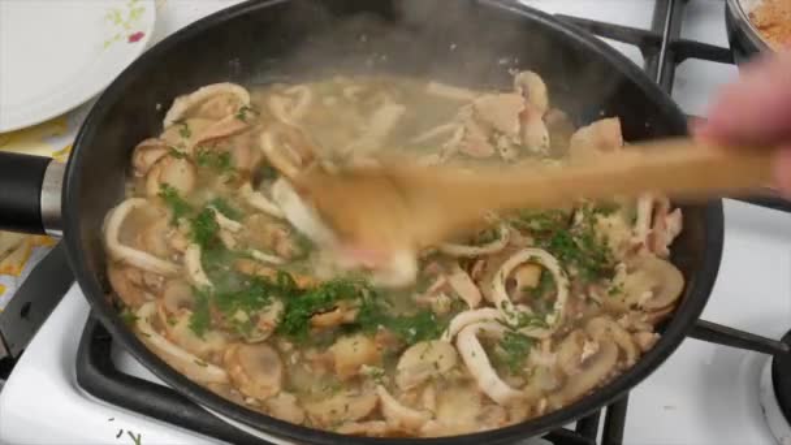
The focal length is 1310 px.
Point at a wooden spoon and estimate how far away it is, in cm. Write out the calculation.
Position in the image: (502, 189)
Edges: (319, 208), (768, 161)
Span in the image = sqrt((768 - 319)^2 + (208 - 161)^2) = 451 px
True span ≈ 18.0 cm
Distance from the camera = focal length * true span / span in the image = 1310 * 18.0 / 451 = 52.3 cm
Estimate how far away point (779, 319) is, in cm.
62.4
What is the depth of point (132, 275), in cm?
62.8
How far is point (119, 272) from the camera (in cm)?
62.8
